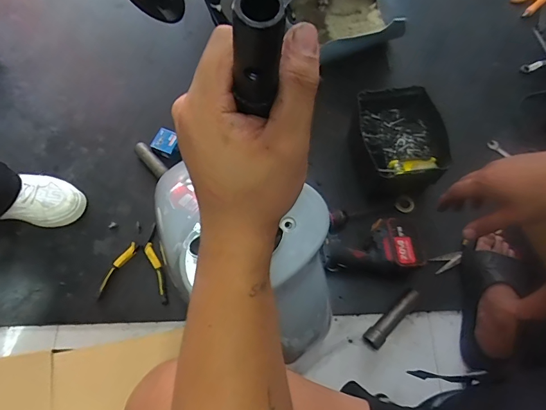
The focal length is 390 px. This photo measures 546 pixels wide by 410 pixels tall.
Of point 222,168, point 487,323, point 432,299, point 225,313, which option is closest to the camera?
point 222,168

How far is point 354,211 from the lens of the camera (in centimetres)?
96.1

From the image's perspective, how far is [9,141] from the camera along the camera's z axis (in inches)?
40.39

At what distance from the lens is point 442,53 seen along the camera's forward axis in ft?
3.76

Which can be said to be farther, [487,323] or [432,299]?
[432,299]

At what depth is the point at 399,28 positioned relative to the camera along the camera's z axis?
1011 millimetres

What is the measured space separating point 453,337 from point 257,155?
2.654ft

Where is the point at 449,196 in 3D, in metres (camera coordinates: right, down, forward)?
(0.236, -0.011, 0.528)

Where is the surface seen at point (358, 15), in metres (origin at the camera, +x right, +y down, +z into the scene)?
(0.264, -0.583, 1.215)

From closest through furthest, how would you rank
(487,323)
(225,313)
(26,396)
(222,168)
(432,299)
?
1. (222,168)
2. (225,313)
3. (26,396)
4. (487,323)
5. (432,299)

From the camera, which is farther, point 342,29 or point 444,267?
point 342,29

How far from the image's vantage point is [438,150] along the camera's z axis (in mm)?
933

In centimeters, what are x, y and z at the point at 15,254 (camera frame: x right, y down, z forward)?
(-59.2, 11.3, 90.4)

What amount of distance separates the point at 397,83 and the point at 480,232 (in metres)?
0.85

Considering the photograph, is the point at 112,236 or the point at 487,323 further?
the point at 112,236

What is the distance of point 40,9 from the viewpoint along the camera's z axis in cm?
117.8

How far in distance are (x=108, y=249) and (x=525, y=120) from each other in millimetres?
1127

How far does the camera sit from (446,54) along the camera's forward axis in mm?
1155

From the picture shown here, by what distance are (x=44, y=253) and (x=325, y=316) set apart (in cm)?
65.4

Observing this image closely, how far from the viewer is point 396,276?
0.90 meters

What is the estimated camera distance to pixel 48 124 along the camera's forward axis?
3.433 feet

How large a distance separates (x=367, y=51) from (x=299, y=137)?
39.76 inches

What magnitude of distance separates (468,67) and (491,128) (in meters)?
0.22
